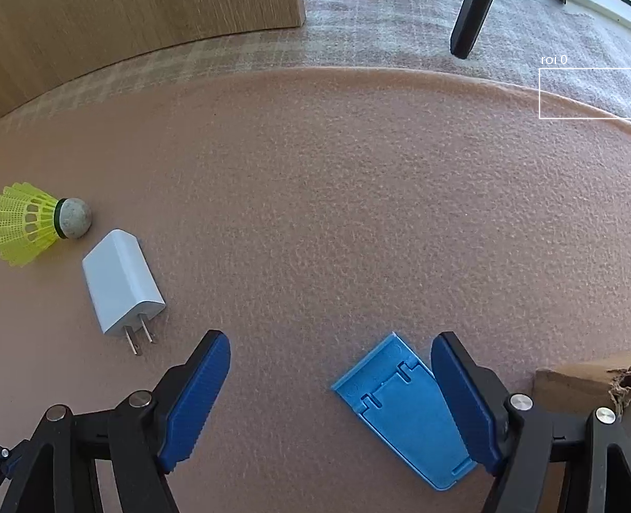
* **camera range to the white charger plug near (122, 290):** 0.137 m
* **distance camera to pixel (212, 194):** 0.166 m
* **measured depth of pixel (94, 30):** 0.183 m
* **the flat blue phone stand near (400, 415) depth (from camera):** 0.123 m
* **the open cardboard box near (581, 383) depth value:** 0.078 m
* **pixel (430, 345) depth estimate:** 0.132 m
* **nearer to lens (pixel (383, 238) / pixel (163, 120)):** pixel (383, 238)
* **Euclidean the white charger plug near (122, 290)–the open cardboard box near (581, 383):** 0.202 m
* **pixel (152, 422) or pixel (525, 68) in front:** pixel (152, 422)
